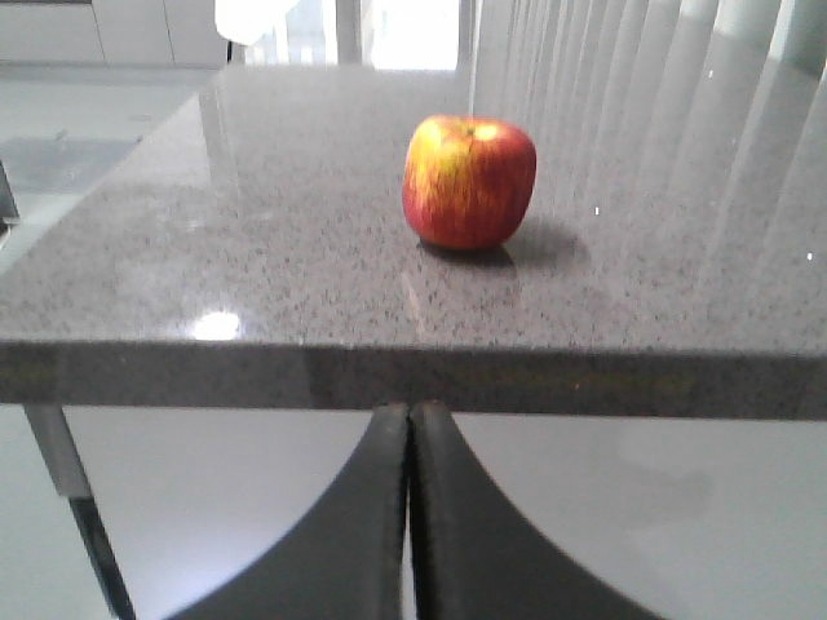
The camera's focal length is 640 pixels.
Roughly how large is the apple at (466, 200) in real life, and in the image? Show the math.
Real size ≈ 7.4 cm
Edges: (462, 248), (475, 117)
Size in the image = √((475 − 462)² + (248 − 117)²) = 132 px
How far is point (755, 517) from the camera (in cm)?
33.2
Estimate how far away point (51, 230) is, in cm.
37.1
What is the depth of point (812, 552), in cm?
34.6
